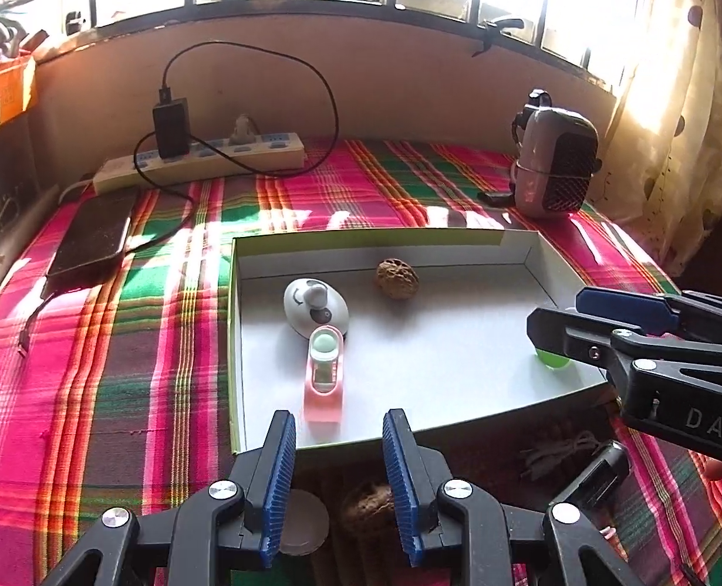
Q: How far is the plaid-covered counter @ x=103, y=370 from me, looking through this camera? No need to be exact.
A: Around 7 in
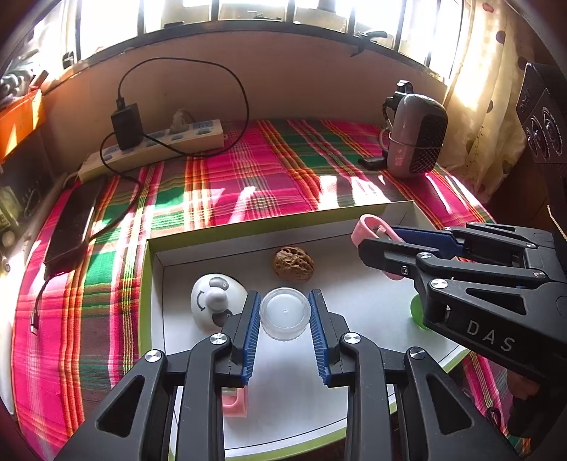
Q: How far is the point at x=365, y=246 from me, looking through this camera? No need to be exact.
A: Around 5 in
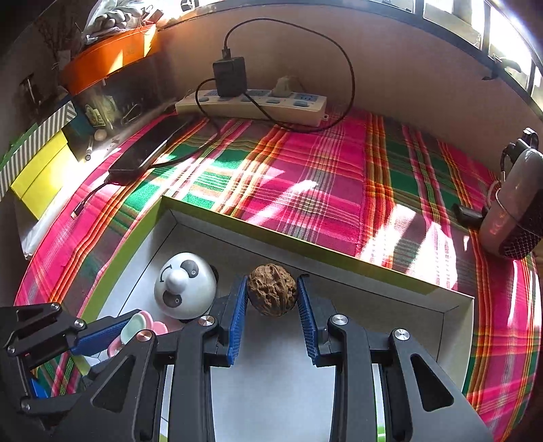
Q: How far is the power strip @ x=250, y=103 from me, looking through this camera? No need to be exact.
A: Around 10 in
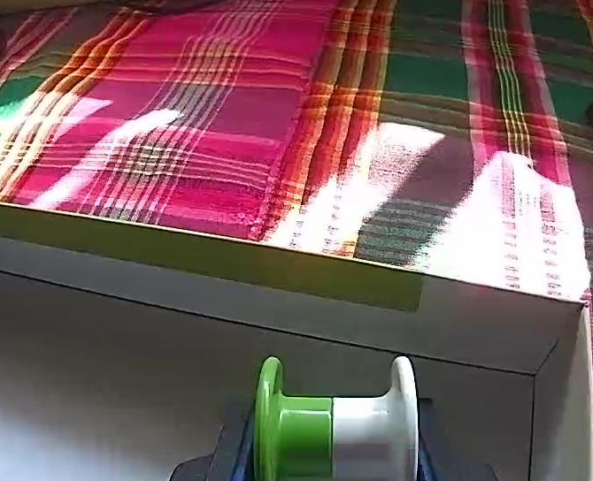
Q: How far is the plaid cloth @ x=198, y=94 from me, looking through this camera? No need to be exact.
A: Around 9 in
